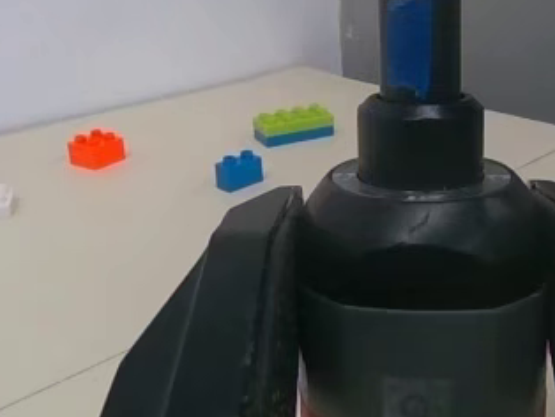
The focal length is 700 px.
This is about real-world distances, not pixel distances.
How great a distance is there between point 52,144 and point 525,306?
594 mm

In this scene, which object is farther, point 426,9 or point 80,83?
point 80,83

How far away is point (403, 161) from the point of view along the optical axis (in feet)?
0.27

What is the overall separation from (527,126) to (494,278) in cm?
56.0

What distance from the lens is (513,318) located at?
8.1 cm

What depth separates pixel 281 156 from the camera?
56.0 cm

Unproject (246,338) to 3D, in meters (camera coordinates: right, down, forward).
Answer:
(-0.003, 0.012, 0.067)

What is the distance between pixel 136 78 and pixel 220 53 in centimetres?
10.2

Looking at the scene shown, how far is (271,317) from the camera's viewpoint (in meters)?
0.07

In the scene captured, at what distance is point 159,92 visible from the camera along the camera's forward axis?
0.76 m

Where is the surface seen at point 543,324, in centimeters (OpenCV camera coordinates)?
(3.3, 1.5, 8.5)

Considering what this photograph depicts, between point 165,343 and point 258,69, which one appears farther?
point 258,69

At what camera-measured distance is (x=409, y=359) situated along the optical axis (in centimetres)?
8.2

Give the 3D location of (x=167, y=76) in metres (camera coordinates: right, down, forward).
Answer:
(-0.116, -0.142, 0.755)

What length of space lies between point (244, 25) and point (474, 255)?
748 millimetres

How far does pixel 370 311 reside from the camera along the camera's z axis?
0.269 ft

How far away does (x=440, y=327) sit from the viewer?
80 millimetres

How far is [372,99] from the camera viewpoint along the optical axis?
0.282ft

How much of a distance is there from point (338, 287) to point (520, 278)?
0.071 ft

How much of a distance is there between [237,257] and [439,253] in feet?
0.07
